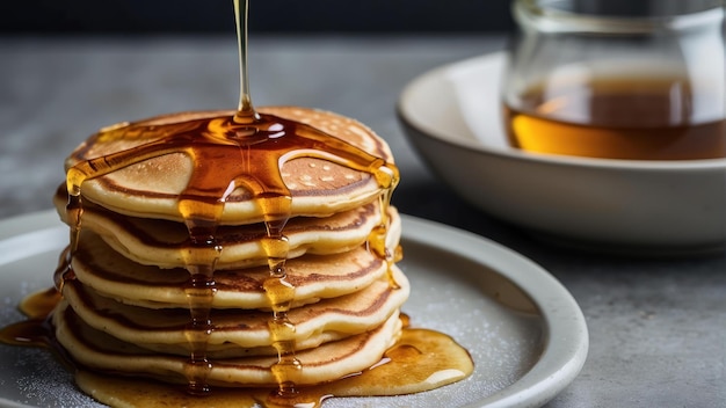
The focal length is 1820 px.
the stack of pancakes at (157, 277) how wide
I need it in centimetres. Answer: 10.3 centimetres
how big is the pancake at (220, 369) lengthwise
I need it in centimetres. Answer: 10.0 centimetres
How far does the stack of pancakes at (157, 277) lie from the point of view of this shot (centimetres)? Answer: 57.2 centimetres
